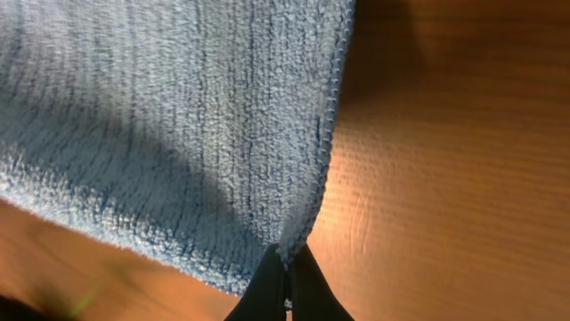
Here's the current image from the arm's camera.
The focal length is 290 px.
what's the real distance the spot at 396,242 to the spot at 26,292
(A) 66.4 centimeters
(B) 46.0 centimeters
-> B
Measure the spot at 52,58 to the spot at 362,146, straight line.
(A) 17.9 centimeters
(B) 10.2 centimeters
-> A
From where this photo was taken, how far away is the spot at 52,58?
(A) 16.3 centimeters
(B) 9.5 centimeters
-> A
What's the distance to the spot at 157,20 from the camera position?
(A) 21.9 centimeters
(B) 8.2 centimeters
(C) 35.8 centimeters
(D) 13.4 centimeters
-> D
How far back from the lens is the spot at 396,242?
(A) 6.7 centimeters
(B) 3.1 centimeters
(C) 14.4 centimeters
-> C
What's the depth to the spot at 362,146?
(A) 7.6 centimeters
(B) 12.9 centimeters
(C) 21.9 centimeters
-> B
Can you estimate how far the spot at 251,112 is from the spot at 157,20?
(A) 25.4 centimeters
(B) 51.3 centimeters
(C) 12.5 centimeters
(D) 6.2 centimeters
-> D
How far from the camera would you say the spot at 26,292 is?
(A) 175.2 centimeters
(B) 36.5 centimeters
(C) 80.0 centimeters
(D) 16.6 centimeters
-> B
